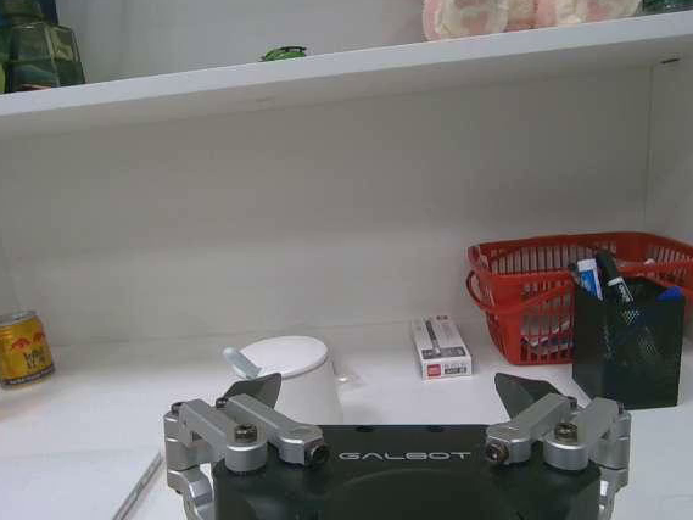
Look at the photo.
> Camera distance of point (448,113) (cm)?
around 64.0 centimeters
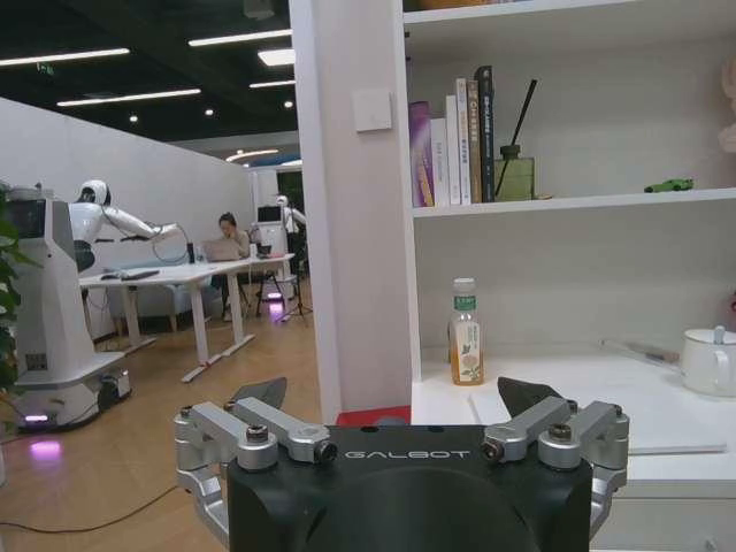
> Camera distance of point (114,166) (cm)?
around 454.2 centimeters
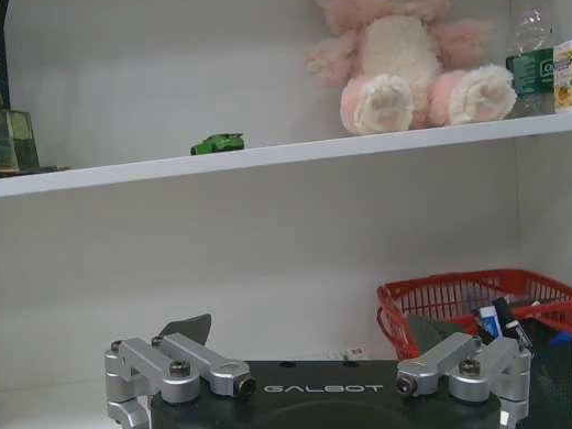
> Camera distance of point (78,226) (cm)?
around 68.8 centimeters
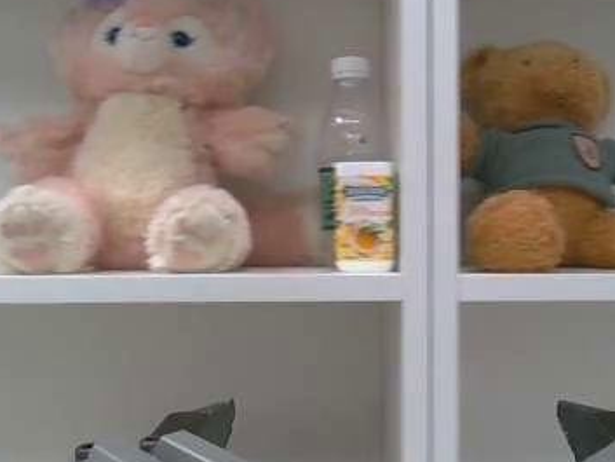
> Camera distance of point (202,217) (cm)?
around 48.3 centimeters
